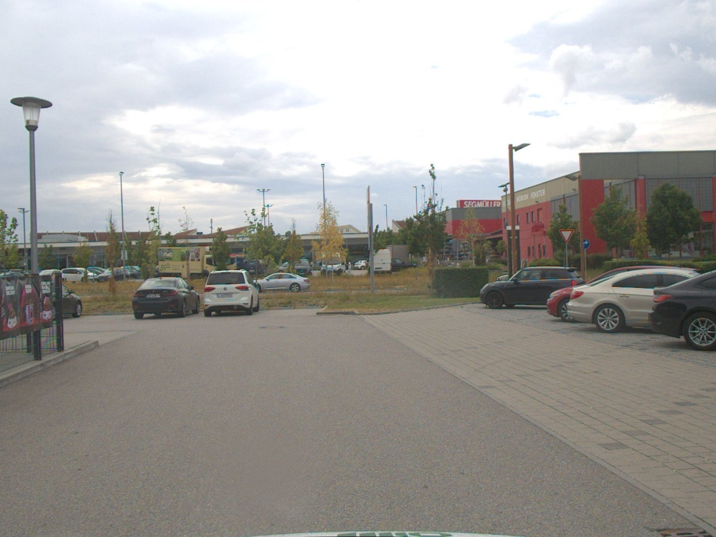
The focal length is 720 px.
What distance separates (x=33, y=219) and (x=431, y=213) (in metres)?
25.0

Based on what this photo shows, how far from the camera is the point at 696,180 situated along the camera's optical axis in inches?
2984

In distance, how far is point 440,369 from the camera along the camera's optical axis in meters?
11.0

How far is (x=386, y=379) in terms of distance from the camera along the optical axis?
32.7ft

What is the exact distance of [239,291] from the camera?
26406mm

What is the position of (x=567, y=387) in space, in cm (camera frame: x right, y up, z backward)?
(266, -144, -921)

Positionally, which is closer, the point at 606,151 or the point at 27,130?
the point at 27,130

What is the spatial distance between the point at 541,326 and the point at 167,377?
10903mm

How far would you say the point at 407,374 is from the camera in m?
10.5

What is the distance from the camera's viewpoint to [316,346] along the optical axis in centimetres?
1434

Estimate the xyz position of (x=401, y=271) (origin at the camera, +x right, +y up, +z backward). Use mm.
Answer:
(4311, -268, -72128)

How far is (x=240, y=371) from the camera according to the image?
10670 mm

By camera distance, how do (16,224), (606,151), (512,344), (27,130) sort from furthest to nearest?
(606,151), (16,224), (512,344), (27,130)

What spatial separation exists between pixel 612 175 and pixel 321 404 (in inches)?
2868

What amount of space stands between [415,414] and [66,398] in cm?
406

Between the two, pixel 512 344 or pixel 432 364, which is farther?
pixel 512 344

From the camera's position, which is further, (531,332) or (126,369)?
(531,332)

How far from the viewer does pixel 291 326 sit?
19372 millimetres

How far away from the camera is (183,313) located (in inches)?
1043

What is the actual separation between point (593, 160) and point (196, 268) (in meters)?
42.0

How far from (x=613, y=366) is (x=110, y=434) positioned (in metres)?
7.57

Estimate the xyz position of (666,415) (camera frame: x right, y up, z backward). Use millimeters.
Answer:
(3159, -1435, -7402)

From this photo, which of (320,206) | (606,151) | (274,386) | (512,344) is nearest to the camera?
(274,386)
